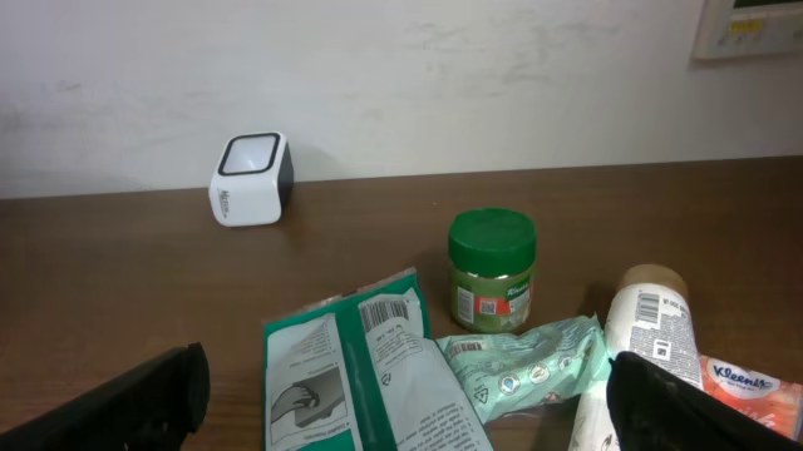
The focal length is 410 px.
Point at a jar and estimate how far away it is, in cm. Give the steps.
Pixel: (492, 232)
Endpoints: (451, 270), (533, 270)
Size in the image = 533 − 451 = 82 px
Actual size ≈ 6.2 cm
Depth = focal length × actual size / size in the image = 410 × 6.2 / 82 = 31.0 cm
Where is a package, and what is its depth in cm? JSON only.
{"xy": [364, 393], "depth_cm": 26.3}
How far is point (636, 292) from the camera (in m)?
0.282
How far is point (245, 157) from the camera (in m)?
0.544
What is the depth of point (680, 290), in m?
0.287
